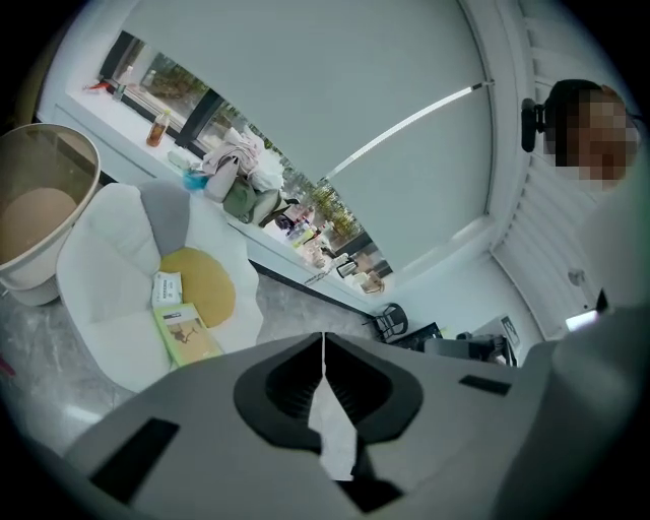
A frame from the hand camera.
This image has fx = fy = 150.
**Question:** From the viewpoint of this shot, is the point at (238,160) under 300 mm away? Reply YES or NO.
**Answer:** NO.

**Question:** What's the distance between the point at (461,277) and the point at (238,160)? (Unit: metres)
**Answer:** 3.344 m.

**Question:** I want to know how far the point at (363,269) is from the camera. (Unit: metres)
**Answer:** 2.100 m.

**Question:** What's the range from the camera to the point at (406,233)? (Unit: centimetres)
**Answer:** 154.1 cm.

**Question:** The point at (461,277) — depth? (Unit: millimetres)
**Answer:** 2165 mm.

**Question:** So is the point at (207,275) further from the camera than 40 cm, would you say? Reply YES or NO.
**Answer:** YES.

